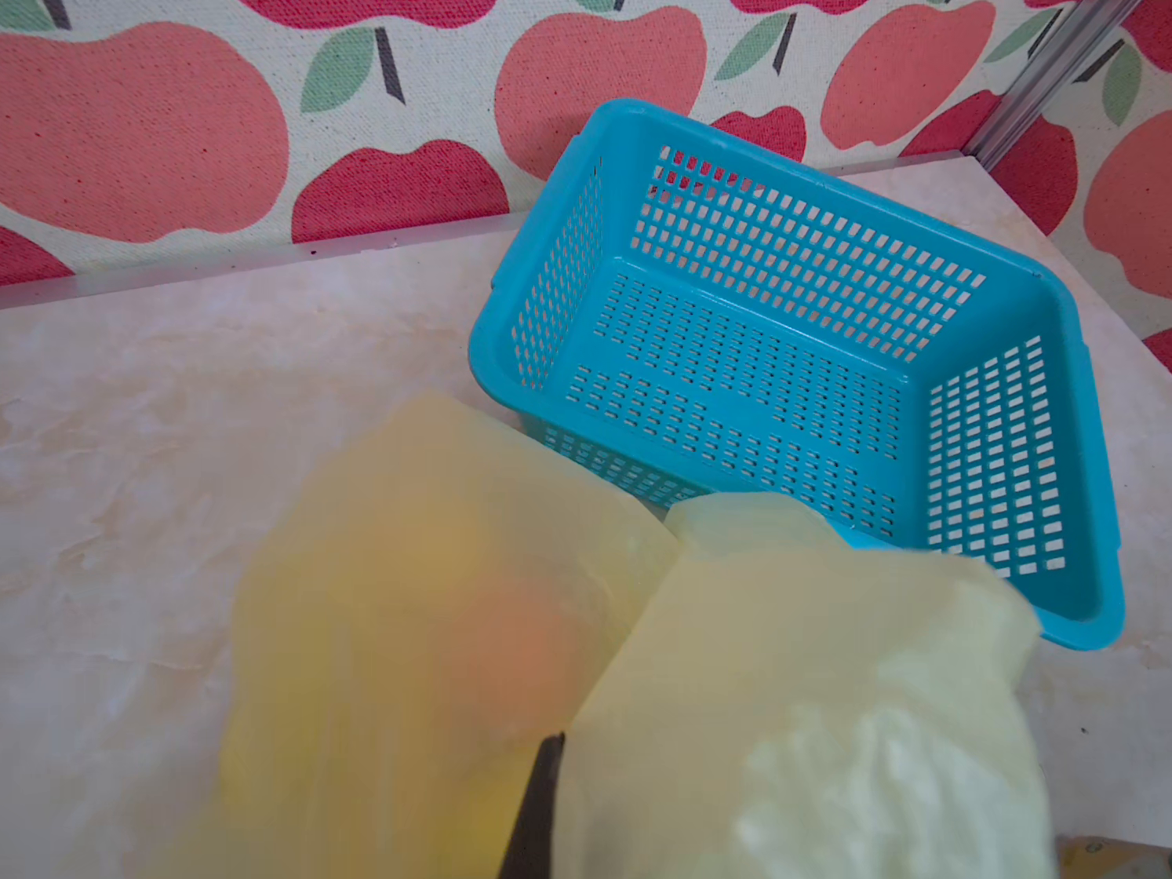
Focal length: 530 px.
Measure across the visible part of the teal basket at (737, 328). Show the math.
Physical size ≈ 35.9 cm
Edge pixels: (512, 245), (1112, 491)
Size in pixels = √((1112 - 512)² + (491 - 245)²) = 648 px
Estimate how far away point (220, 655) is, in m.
0.285
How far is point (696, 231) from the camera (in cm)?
41.8
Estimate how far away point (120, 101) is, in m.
0.321
